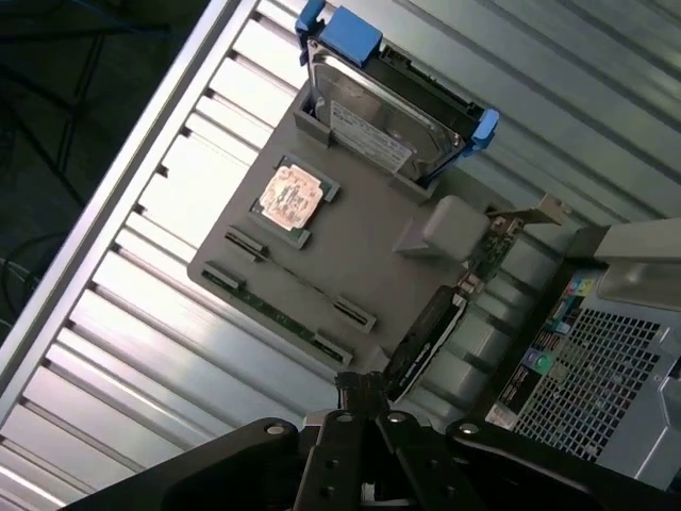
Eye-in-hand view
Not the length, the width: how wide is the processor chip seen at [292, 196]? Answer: 1.7 inches
